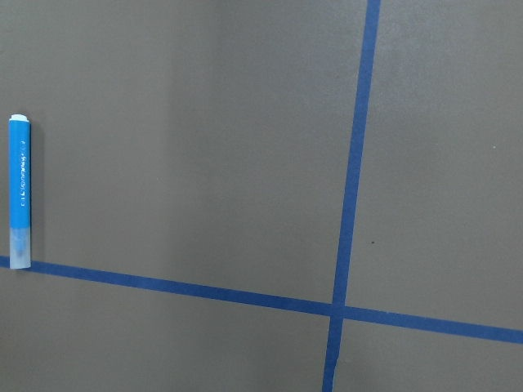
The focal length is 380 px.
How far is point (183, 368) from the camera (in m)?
0.316
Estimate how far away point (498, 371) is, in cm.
28.4
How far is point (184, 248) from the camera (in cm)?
31.7
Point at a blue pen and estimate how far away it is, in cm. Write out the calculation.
Position in the image: (19, 122)
Opposite edges: (19, 114), (20, 268)
Span in pixels = √((20 - 19)² + (268 - 114)²) = 154 px
Physical span ≈ 13.4 cm
Distance from the camera = focal length · physical span / span in pixels = 380 · 13.4 / 154 = 33.1 cm
